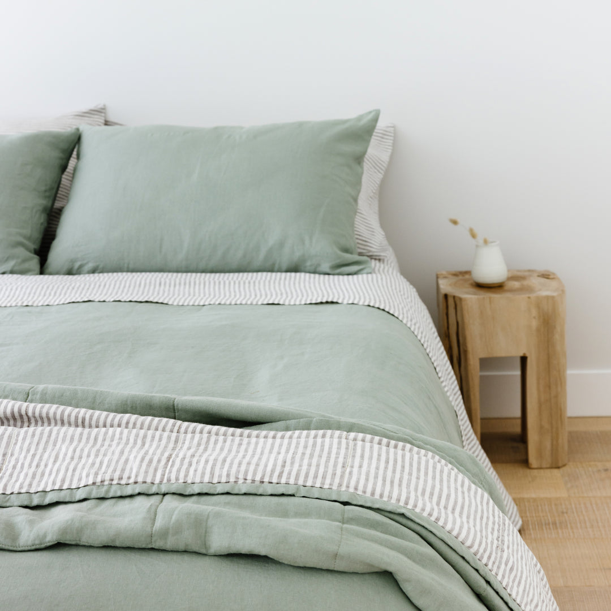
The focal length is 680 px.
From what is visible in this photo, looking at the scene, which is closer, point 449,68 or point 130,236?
point 130,236

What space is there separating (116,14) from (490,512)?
6.48ft

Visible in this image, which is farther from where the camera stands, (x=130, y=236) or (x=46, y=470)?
(x=130, y=236)

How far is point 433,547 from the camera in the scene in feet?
2.39

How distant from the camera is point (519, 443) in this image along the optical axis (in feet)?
6.92

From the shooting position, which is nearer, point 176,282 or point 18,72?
point 176,282

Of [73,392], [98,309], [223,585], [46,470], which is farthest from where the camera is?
[98,309]

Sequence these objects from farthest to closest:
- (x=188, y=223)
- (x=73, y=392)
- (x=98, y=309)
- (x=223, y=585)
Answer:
1. (x=188, y=223)
2. (x=98, y=309)
3. (x=73, y=392)
4. (x=223, y=585)

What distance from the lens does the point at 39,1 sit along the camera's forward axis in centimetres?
218

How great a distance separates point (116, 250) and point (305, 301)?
56 centimetres

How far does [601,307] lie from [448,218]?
58 cm

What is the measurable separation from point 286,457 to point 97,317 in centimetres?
77

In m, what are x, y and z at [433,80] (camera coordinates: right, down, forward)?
(0.39, -0.70, 2.10)

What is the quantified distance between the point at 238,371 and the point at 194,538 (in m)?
0.49

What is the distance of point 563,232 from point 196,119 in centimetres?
124

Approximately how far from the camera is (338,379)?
1093 mm

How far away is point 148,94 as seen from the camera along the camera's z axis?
223 cm

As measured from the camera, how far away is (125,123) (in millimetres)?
2258

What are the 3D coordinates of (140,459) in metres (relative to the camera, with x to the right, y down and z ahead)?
(-0.19, 0.18, 0.77)

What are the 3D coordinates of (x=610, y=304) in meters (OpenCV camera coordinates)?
(0.99, 0.00, 2.21)

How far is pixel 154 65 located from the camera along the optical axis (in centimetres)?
220

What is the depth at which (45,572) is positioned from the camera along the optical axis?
648 mm

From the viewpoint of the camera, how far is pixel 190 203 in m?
1.74
